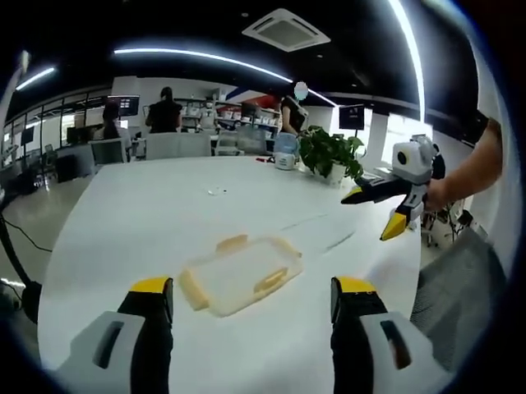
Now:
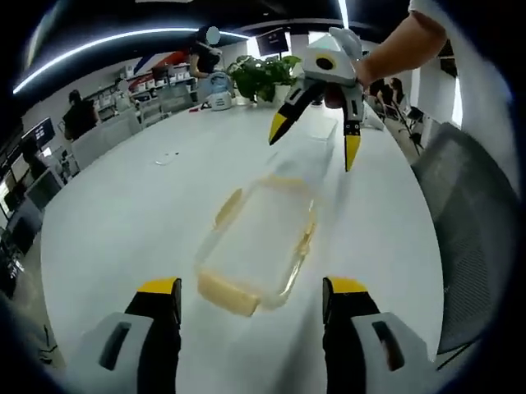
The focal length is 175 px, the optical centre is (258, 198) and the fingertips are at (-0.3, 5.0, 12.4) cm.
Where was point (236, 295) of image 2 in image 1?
[197, 292]
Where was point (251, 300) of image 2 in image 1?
[203, 298]
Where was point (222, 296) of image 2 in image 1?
[189, 289]
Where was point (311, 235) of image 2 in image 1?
[274, 288]
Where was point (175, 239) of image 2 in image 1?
[185, 245]
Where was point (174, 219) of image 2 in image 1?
[193, 234]
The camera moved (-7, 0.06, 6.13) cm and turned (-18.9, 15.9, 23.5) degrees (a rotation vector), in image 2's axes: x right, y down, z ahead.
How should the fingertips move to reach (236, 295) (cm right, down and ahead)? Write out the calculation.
In image 1: (197, 292)
Lens distortion: large, but it has little effect on this depth
Corrected for the turn = (197, 292) rotated by (18.9, -15.9, -23.5) degrees = (182, 259)
Shift in x = 182 - 236 = -54 px
Pixels from centre = 182 - 258 = -76 px
Depth = (focal length · move right - pixels from centre · move ahead) / shift = (175 · (-7) - (-76) · 6.13) / (-54) = (-1225 - (-465.88)) / (-54) = -759.12 / (-54) = 14.1 cm
Right of the camera ≈ -2.0 cm
Down from the camera ≈ 8.9 cm
Offset = (right, down, depth) - fingertips = (-2.0, 8.9, 14.1) - (-0.3, 5.0, 12.4) = (-1.7, 3.9, 1.7) cm
If I closed now, would that point be between the fingertips? no
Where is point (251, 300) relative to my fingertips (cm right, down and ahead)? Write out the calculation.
In image 1: (203, 298)
Lens distortion: large, but it has little effect on this depth
Corrected for the turn = (203, 298) rotated by (18.9, -15.9, -23.5) degrees = (190, 260)
Shift in x = 190 - 251 = -61 px
Pixels from centre = 190 - 258 = -68 px
Depth = (focal length · move right - pixels from centre · move ahead) / shift = (175 · (-7) - (-68) · 6.13) / (-61) = (-1225 - (-416.84)) / (-61) = -808.16 / (-61) = 13.2 cm
Right of the camera ≈ -0.6 cm
Down from the camera ≈ 8.7 cm
Offset = (right, down, depth) - fingertips = (-0.6, 8.7, 13.2) - (-0.3, 5.0, 12.4) = (-0.3, 3.7, 0.8) cm
If I closed now, would that point be between the fingertips? no
